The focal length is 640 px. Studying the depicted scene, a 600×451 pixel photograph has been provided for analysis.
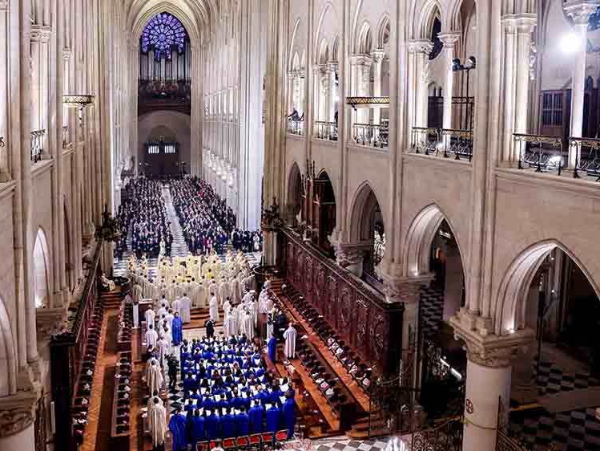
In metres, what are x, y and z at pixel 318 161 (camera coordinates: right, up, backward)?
(0.62, 2.14, -21.61)

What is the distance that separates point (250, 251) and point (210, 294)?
27.0 ft

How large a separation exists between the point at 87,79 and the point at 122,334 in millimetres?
7835

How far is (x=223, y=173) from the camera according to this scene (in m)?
41.5

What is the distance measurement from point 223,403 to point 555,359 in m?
9.39

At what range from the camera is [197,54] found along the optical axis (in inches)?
2350

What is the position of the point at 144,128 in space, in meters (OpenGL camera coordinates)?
(-15.33, 9.52, -63.45)

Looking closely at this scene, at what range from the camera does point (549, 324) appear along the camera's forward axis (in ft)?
61.4

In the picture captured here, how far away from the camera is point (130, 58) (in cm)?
5414

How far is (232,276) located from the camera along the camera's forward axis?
24752mm

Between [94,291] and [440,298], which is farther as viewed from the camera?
[440,298]

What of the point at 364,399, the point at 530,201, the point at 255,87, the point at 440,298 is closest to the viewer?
the point at 530,201

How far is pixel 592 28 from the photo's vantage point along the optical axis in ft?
49.1

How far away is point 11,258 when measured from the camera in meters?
8.43

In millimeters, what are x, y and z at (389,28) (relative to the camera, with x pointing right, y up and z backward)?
(2262, 4958, -16247)

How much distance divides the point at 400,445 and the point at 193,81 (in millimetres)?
52828

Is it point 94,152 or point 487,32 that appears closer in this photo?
point 487,32

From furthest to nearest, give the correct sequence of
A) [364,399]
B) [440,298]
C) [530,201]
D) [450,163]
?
[440,298], [364,399], [450,163], [530,201]

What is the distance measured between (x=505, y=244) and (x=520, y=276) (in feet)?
1.96

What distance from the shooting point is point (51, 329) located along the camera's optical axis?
12146mm

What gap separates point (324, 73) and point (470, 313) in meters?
11.8

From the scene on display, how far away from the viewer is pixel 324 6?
2066 cm

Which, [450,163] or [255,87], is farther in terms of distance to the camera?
[255,87]
